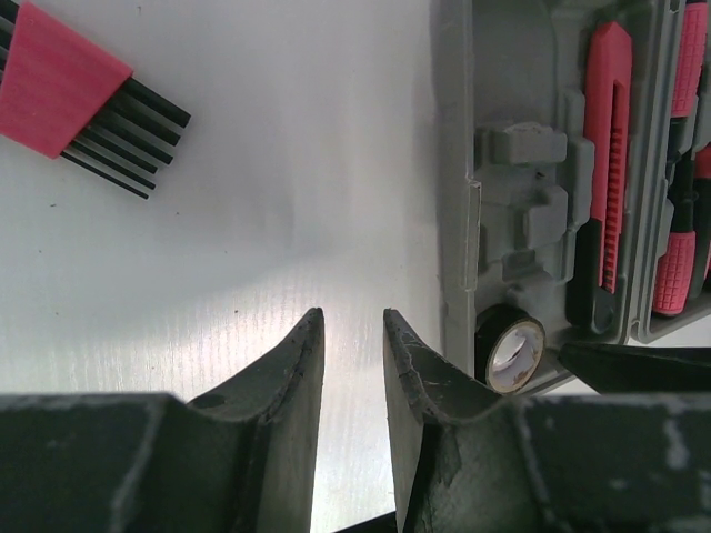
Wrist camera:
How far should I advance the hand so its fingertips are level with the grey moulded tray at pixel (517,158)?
around 2.8 inches
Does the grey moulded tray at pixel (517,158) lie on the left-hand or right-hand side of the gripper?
right
